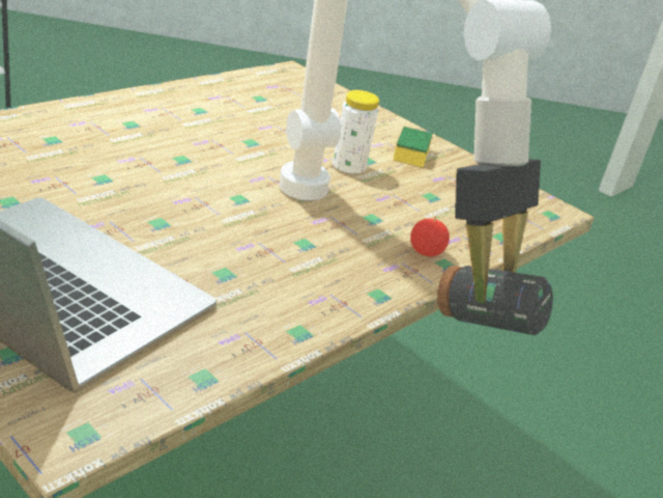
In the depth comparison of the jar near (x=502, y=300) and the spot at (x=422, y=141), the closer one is the jar near (x=502, y=300).
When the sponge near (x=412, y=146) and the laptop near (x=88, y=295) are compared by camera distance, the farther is the sponge.
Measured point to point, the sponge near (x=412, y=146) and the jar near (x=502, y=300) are 0.651 m apart.
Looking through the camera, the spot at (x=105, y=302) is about 1.007 m away.
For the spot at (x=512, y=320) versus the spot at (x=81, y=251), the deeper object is the spot at (x=81, y=251).
